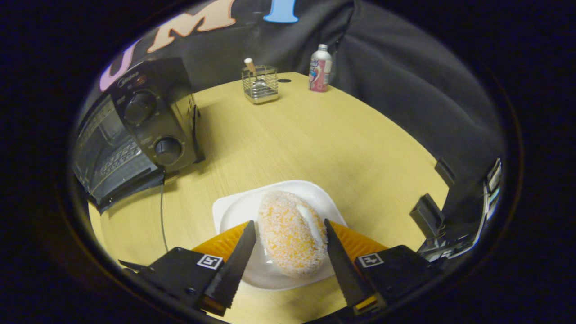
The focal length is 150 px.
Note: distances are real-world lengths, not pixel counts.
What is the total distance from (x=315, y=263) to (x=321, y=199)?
101mm

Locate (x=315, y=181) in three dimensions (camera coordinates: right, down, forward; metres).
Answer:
(0.034, 0.022, 0.204)

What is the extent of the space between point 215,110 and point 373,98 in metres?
0.712

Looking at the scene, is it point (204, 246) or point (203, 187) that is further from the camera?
point (203, 187)

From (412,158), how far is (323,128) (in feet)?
0.735

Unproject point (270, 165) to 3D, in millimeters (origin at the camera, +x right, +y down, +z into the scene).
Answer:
(-31, -3, 217)

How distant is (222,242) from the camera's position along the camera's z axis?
9.3cm

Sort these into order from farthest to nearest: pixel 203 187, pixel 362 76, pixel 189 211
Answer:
pixel 362 76 > pixel 203 187 > pixel 189 211

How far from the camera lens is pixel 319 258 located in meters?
0.096

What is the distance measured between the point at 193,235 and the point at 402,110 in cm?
83.2

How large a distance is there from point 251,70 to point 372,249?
37.9 cm

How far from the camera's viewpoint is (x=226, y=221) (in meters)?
0.154

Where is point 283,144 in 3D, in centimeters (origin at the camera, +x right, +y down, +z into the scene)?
(-1.4, -4.6, 24.8)

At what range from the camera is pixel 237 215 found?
16.1cm

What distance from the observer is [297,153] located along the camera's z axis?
23.6cm

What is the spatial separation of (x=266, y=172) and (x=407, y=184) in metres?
0.250

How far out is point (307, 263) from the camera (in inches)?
3.53

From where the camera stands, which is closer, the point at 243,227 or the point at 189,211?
the point at 243,227

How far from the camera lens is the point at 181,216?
15.0 centimetres

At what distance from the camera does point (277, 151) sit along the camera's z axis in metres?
0.236

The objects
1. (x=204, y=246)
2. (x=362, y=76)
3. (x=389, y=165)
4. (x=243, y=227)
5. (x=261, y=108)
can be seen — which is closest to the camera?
(x=204, y=246)

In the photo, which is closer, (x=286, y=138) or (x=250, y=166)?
(x=250, y=166)

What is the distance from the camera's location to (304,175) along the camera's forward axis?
0.688 feet
